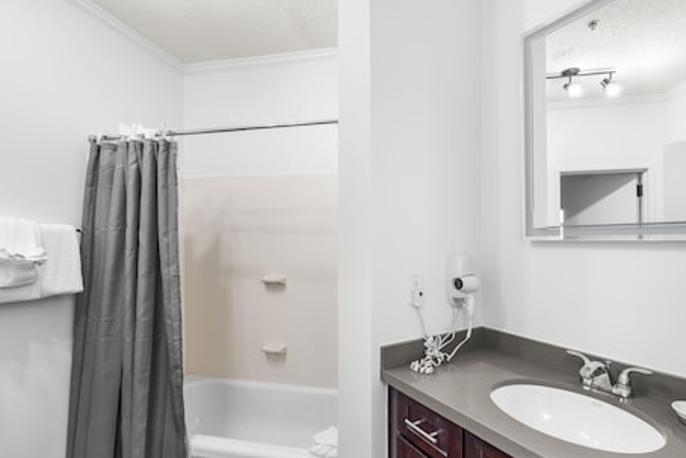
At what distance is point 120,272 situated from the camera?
204cm

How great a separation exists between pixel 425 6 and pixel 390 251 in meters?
0.99

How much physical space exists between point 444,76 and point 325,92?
4.33 ft

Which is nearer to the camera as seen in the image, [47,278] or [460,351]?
[460,351]

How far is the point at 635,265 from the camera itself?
1065 millimetres

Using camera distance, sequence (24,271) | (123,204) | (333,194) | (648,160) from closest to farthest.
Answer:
1. (648,160)
2. (24,271)
3. (123,204)
4. (333,194)

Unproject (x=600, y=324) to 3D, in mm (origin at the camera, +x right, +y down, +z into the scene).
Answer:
(875, 322, 1144)

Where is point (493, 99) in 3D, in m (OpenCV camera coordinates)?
(0.67, -0.57, 1.54)

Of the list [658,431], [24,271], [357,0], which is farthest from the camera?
[24,271]

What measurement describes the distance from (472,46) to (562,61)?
0.41 m

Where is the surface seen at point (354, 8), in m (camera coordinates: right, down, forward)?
(0.05, -0.85, 1.41)

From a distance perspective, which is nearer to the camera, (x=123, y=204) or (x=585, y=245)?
(x=585, y=245)

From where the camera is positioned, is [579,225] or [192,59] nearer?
[579,225]

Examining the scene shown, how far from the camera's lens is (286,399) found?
2.46 meters

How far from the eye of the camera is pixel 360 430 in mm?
1346

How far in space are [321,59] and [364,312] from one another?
203cm

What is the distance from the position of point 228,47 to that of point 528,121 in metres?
2.15

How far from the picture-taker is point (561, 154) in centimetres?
130

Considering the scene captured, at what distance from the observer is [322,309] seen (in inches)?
97.5

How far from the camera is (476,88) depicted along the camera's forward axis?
1581 mm

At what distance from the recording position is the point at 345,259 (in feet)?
4.78

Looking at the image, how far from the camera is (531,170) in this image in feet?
4.54

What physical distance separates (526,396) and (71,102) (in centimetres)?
261
